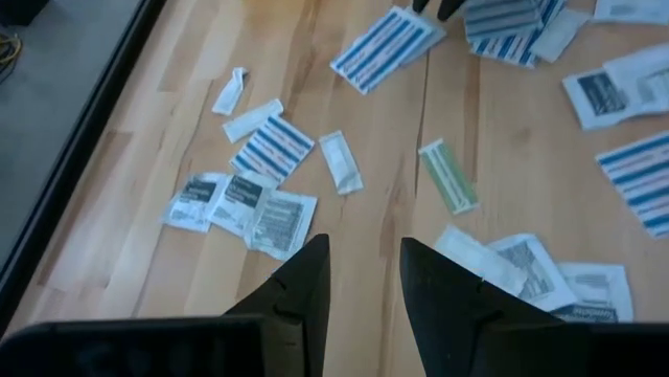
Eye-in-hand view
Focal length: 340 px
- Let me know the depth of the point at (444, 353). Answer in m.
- Somewhere near 0.074m.
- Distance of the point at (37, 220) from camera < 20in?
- Yes
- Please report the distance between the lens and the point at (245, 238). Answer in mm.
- Its depth is about 281mm.
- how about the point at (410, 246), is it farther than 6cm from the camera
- Yes
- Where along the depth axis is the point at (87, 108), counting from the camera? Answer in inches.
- Roughly 15.0in.
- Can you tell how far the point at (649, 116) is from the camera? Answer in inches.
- It's 9.3in away.
